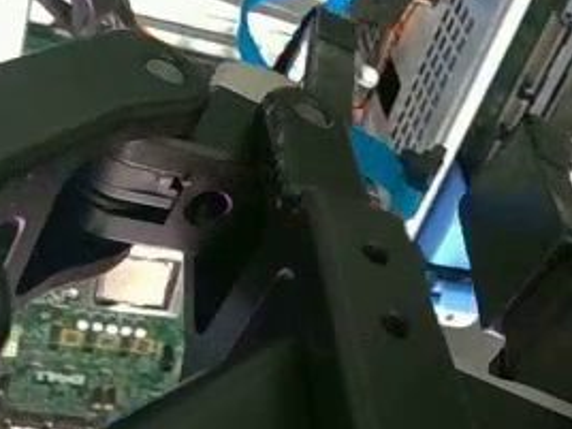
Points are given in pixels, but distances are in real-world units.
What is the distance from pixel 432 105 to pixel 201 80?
15.8 centimetres

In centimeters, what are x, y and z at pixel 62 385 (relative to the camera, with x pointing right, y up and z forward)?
(-12.1, -9.3, 48.3)

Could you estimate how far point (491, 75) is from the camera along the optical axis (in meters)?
0.226

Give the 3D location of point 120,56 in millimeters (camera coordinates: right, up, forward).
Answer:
(-21, 20, 110)

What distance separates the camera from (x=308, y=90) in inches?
4.91

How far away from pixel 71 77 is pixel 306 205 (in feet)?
0.106

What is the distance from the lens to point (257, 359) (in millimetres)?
83

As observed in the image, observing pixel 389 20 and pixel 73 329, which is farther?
pixel 73 329

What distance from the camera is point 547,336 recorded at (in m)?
0.120

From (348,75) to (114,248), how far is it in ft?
0.163

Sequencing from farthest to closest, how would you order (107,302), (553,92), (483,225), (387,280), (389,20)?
(107,302) → (553,92) → (389,20) → (483,225) → (387,280)

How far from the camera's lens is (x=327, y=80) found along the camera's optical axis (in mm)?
135

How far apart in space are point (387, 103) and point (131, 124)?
0.207 m

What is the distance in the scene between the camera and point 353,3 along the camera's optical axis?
0.575ft

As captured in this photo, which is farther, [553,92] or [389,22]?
[553,92]

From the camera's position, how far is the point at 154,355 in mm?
475

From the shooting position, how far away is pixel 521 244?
0.137 m

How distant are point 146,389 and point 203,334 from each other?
15.62 inches

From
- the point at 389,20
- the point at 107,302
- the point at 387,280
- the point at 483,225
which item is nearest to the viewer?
the point at 387,280

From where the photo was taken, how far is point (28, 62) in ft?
0.331

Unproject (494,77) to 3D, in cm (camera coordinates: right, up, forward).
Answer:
(5.8, 3.8, 23.2)

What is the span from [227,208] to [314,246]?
2.8cm

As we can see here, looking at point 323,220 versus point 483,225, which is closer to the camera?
point 323,220
